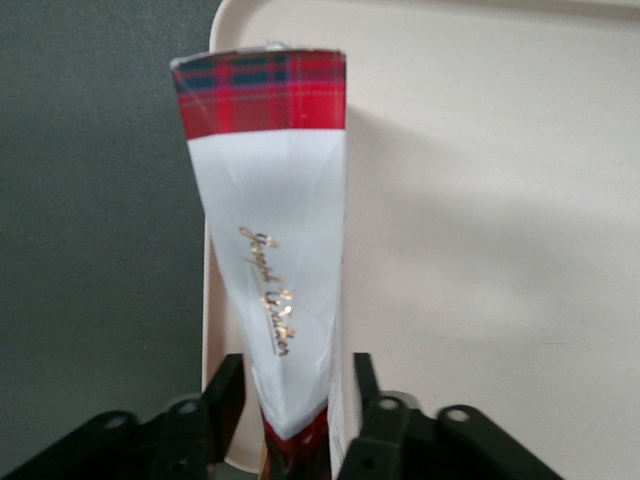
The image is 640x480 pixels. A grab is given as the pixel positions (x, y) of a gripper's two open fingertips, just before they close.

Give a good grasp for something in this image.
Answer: [[187, 316], [240, 325]]

